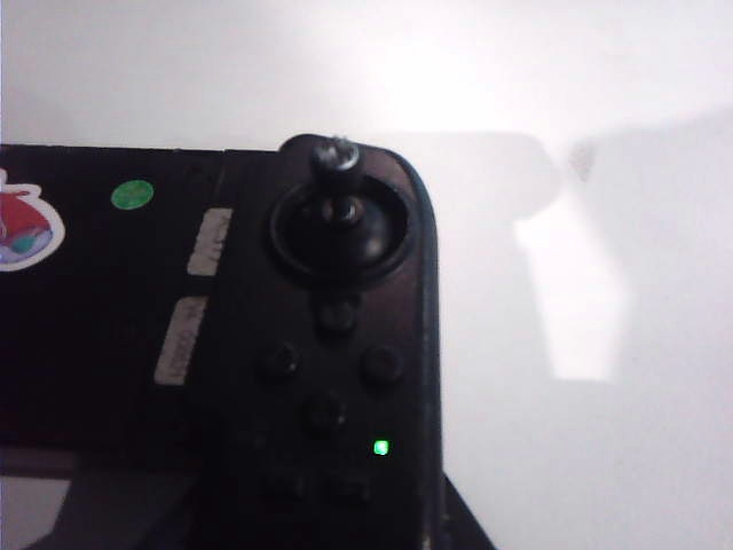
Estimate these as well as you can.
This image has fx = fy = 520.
Does the red-and-white cartoon sticker at pixel (31, 228) fall short of being as close to the camera as the green light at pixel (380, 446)?
1. no 2. yes

2.

Scanning the photo from right to left, which object comes up first: the green light or the red-and-white cartoon sticker at pixel (31, 228)?
1. the red-and-white cartoon sticker 2. the green light

2.

Measuring horizontal pixel position from the image's left edge, is the green light farther from that edge than the pale sticker at pixel (181, 335)?
1. yes 2. no

1.

Reading the picture as a north-up map, is the green light further south than the pale sticker at pixel (181, 335)?
1. no 2. yes

2.

Which is nearer to bumping into the top border of the picture: the red-and-white cartoon sticker at pixel (31, 228) or the green light?
1. the green light 2. the red-and-white cartoon sticker

2.

If a sheet were pulled sideways across the picture so it covered the red-and-white cartoon sticker at pixel (31, 228) before the pale sticker at pixel (181, 335), which side would it come from, left or right?
1. left 2. right

1.

